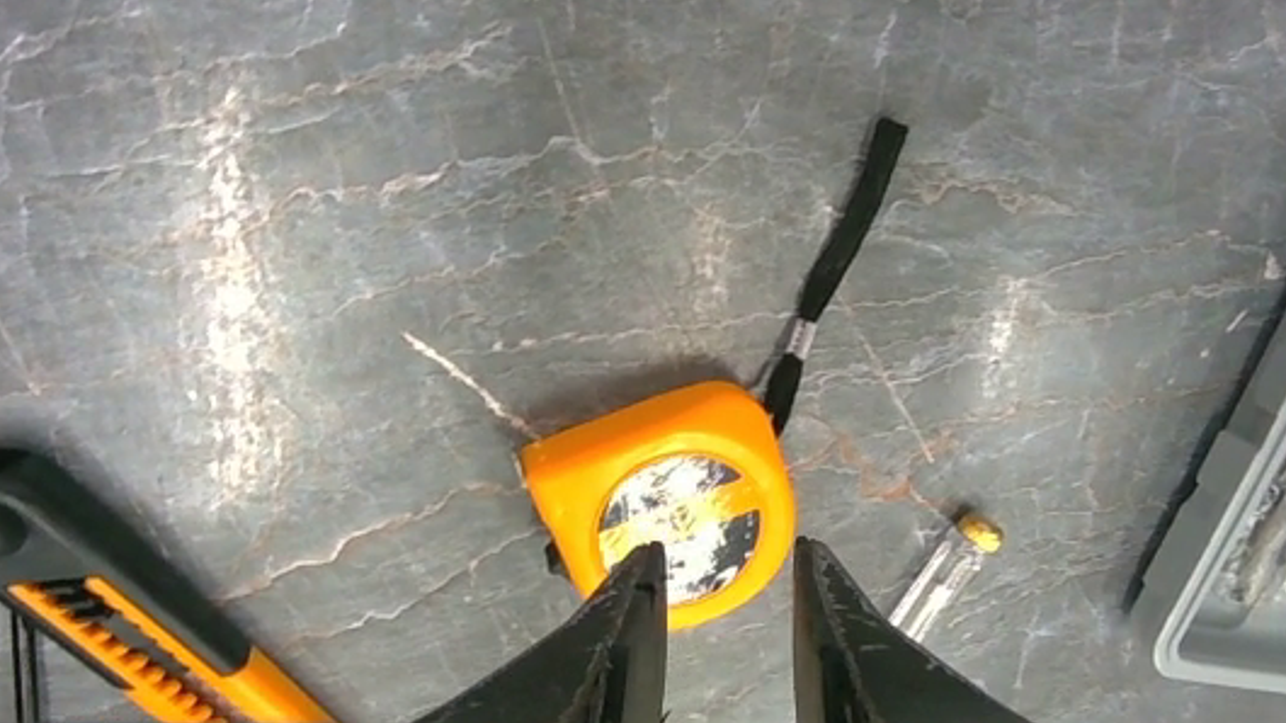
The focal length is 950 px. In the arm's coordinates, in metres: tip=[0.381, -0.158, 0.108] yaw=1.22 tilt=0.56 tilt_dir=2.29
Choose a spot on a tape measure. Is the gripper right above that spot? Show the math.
Tape measure: at (680, 469)
Spot straight below the gripper: (622, 396)
Error right in the picture: about 0.011 m
Error up in the picture: about -0.014 m
Picture right, in the arm's axes = (cos(yaw), sin(yaw)) = (cos(1.22), sin(1.22)) = (0.344, 0.939)
Picture up, in the arm's axes = (-sin(yaw), cos(yaw)) = (-0.939, 0.344)
Move = error right * picture right + error up * picture up = 0.011 * (0.344, 0.939) + (-0.014) * (-0.939, 0.344) = (0.017, 0.006) m
New position = tip + move = (0.381, -0.158) + (0.017, 0.006) = (0.398, -0.152) m
Distance to move = sqrt(0.017^2 + 0.006^2) = 0.018 m
Lined up (within 0.02 m)? 0.018 < 0.02, so yes
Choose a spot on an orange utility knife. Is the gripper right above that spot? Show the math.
Orange utility knife: at (32, 534)
Spot straight below the gripper: (622, 396)
Error right in the picture: about -0.124 m
Error up in the picture: about -0.013 m
Picture right, in the arm's axes = (cos(yaw), sin(yaw)) = (cos(1.22), sin(1.22)) = (0.344, 0.939)
Picture up, in the arm's axes = (-sin(yaw), cos(yaw)) = (-0.939, 0.344)
Move = error right * picture right + error up * picture up = -0.124 * (0.344, 0.939) + (-0.013) * (-0.939, 0.344) = (-0.030, -0.121) m
New position = tip + move = (0.381, -0.158) + (-0.030, -0.121) = (0.351, -0.279) m
Distance to move = sqrt((-0.030)^2 + (-0.121)^2) = 0.125 m
Lined up (within 0.02 m)? 0.125 >= 0.02, so no
